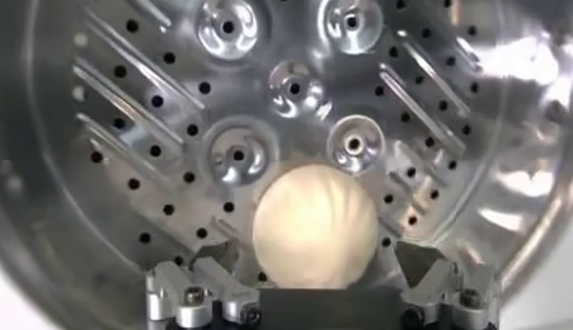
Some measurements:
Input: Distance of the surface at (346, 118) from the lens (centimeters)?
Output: Roughly 25.3cm.
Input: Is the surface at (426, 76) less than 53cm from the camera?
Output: yes
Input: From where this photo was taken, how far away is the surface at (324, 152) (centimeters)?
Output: 25.4cm from the camera.
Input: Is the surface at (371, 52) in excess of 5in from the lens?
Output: yes
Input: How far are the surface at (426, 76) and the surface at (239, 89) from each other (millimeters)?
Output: Roughly 121mm.
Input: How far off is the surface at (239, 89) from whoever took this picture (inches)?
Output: 9.7in, roughly.
